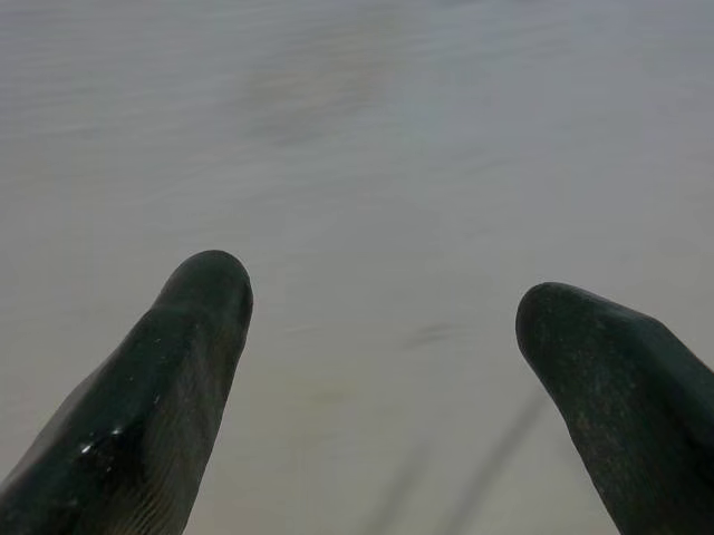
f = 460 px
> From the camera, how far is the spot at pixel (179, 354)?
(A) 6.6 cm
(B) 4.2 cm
A
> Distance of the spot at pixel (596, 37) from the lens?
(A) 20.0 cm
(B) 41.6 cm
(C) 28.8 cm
A
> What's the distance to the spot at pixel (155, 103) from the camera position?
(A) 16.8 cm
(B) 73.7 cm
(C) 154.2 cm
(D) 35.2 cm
A
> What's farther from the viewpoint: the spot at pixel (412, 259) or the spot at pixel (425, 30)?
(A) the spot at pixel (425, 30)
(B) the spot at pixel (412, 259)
B
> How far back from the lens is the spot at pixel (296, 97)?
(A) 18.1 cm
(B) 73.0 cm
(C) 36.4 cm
A
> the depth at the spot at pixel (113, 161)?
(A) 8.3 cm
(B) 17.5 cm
B
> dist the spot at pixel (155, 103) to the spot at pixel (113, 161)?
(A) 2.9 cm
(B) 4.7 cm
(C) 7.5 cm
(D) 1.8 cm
A
